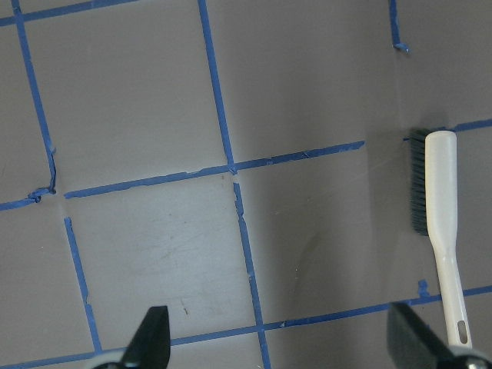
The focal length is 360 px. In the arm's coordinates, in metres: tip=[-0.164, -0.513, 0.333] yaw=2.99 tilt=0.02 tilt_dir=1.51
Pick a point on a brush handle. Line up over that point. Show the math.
Brush handle: pixel (441, 187)
Going straight down, the gripper lands at: (256, 196)
Offset right in the image ~ 0.236 m
Offset up in the image ~ 0.015 m
Image right, in the arm's axes = (cos(yaw), sin(yaw)) = (cos(2.99), sin(2.99)) = (-0.989, 0.151)
Image up, in the arm's axes = (-sin(yaw), cos(yaw)) = (-0.151, -0.989)
Move = offset right * image right + offset up * image up = 0.236 * (-0.989, 0.151) + 0.015 * (-0.151, -0.989) = (-0.236, 0.021) m
New position = tip + move = (-0.164, -0.513) + (-0.236, 0.021) = (-0.400, -0.492) m
Length of the move = sqrt((-0.236)**2 + 0.021**2) = 0.237 m
Lined up before the move (within 0.02 m)? 0.237 >= 0.02, so no
